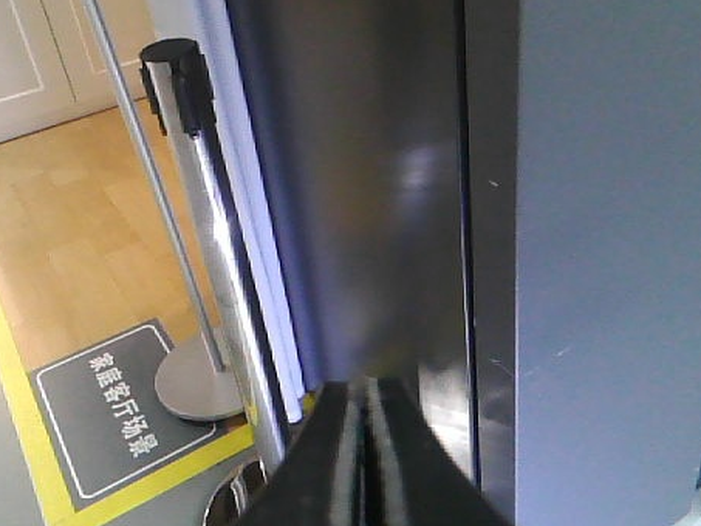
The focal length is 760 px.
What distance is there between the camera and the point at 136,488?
144.8 centimetres

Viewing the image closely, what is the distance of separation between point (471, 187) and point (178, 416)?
1062 millimetres

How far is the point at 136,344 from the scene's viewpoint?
69.59 inches

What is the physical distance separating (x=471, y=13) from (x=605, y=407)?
509 mm

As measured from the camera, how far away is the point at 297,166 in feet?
3.51

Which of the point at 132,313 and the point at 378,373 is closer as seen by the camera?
the point at 378,373

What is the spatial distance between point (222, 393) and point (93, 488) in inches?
11.29

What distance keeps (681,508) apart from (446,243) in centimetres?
67.8

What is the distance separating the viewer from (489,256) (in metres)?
0.72

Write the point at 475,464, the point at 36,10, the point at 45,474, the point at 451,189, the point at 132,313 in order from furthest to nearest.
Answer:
the point at 36,10
the point at 132,313
the point at 45,474
the point at 475,464
the point at 451,189

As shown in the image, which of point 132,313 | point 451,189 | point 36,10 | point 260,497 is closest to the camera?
point 260,497

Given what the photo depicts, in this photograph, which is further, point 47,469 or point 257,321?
point 47,469

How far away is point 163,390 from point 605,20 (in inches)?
48.56

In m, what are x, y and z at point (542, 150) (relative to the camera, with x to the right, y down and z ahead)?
(0.162, -0.095, 0.642)

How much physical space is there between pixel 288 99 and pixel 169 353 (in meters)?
0.84

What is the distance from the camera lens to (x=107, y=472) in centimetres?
148.4

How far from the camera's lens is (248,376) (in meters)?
1.11

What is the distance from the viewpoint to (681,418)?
1.03m

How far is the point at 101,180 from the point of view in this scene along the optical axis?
2.39m

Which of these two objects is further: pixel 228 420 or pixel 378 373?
pixel 228 420

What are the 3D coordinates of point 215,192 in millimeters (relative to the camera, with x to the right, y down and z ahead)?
(-162, -84, 919)

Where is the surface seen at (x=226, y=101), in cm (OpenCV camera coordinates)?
(-18.0, -23.5, 110.5)

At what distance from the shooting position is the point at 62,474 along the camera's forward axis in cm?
149.8
